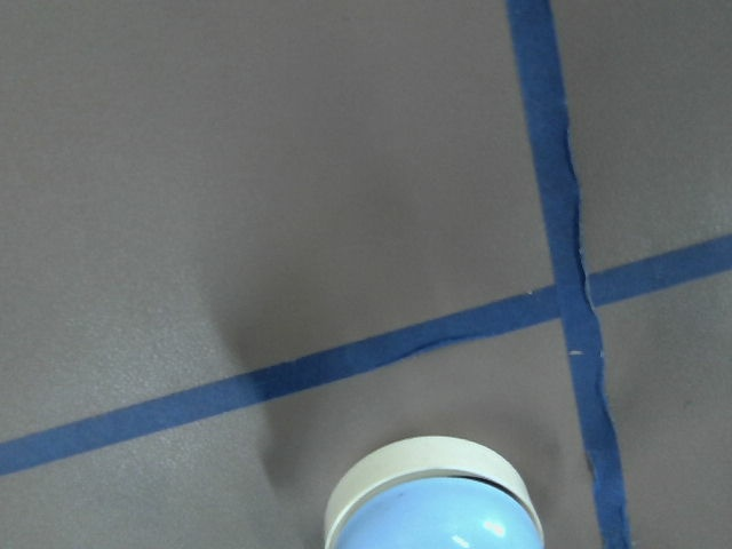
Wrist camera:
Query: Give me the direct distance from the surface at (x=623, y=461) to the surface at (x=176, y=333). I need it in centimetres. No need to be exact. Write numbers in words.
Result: Fourteen centimetres
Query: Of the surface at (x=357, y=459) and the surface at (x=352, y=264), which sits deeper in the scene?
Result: The surface at (x=357, y=459)
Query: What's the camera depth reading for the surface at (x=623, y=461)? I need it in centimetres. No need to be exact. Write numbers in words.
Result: Seventeen centimetres
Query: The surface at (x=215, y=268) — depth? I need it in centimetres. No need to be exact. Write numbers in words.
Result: Fourteen centimetres
